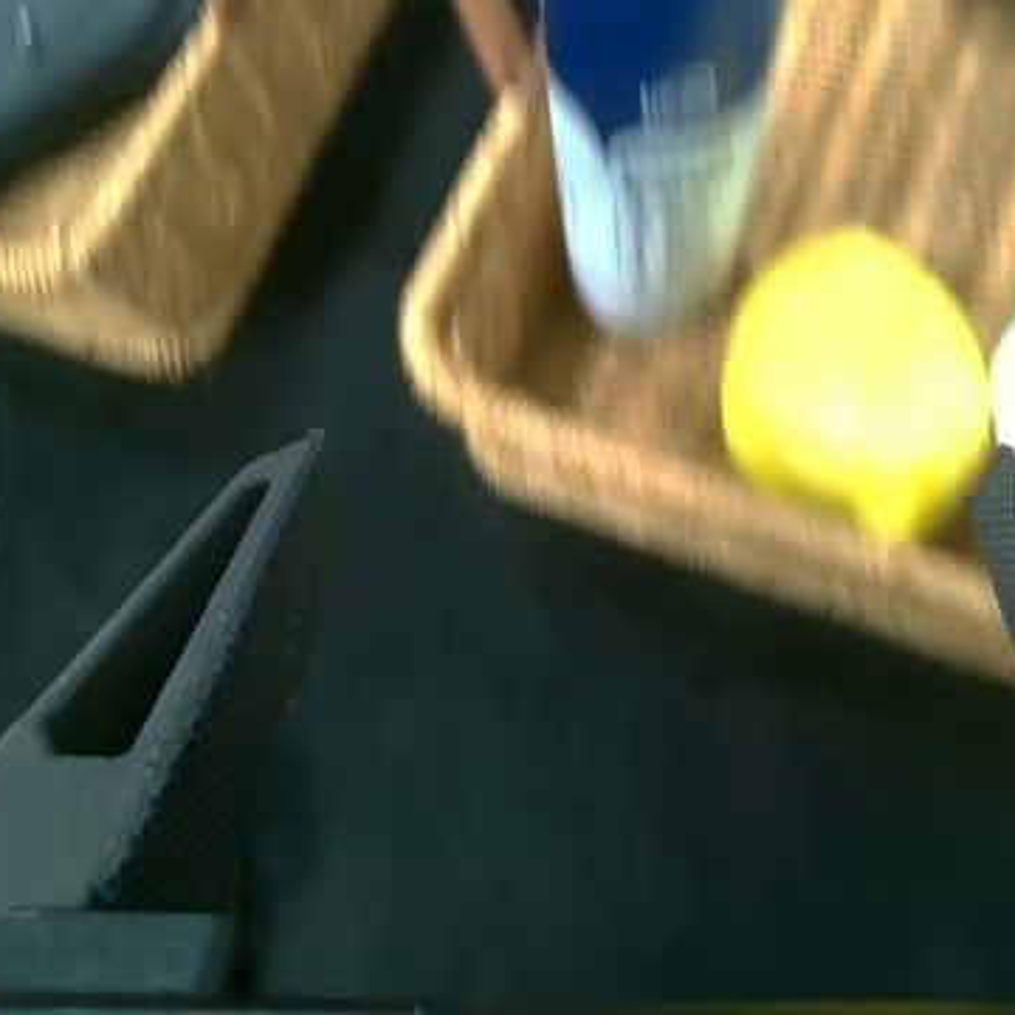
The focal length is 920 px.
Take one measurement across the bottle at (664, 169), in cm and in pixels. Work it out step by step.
True size ~ 4.6 cm
Edge pixels: (559, 169), (751, 169)
Size in the image = 751 - 559 = 192 px
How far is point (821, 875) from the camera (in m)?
0.248
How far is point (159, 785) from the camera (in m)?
0.079
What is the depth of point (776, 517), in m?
0.208
